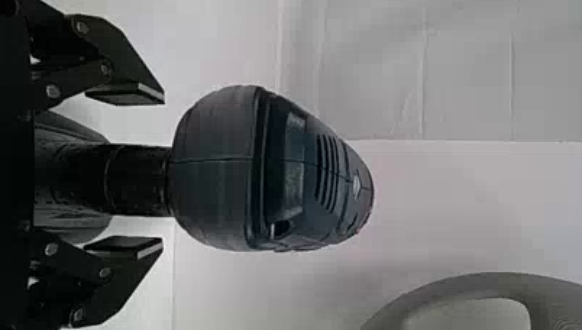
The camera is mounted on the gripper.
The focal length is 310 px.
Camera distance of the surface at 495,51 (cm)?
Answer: 84 cm
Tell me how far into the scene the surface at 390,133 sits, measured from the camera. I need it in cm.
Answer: 86 cm
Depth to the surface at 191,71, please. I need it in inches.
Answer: 33 in
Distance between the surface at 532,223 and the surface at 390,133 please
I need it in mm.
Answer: 610 mm
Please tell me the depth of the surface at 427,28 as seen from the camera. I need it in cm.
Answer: 86 cm
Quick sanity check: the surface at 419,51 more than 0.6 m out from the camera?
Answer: yep
